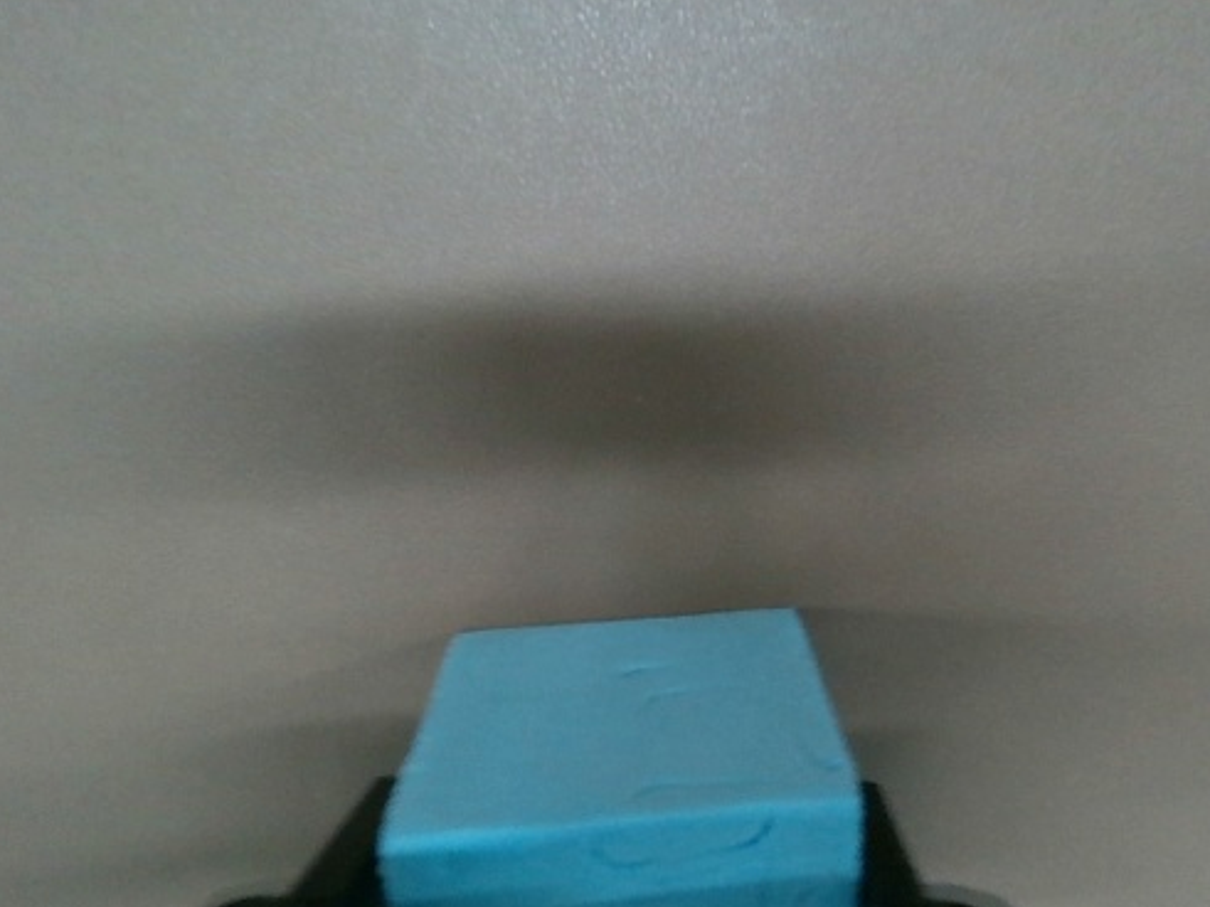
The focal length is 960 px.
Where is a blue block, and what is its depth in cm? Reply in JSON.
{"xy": [622, 839], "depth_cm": 11.4}
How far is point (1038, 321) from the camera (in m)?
0.162
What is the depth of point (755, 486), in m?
0.167
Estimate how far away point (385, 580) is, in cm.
16.7
